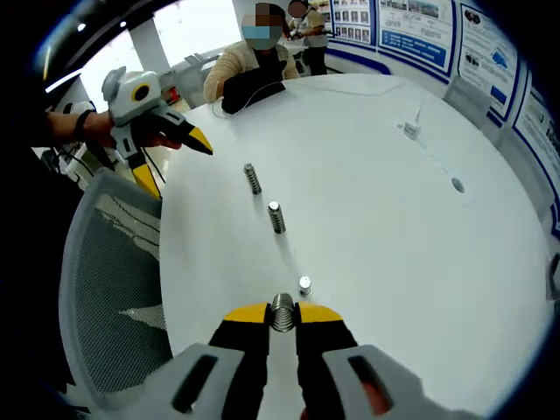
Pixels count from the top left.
the surface at (207,89)-the surface at (413,312) closer to camera	surface at (413,312)
deeper of the surface at (381,237) and the surface at (379,322)	surface at (381,237)
3D dist the surface at (413,312) to the surface at (207,89) (centimeters)	81.7
depth order the surface at (373,270) vs the surface at (196,262) - farther	surface at (196,262)
the surface at (170,273) range from camera (centimeters)	24.1
spatial distance the surface at (196,262) to the surface at (373,270) (centimeters)	24.8
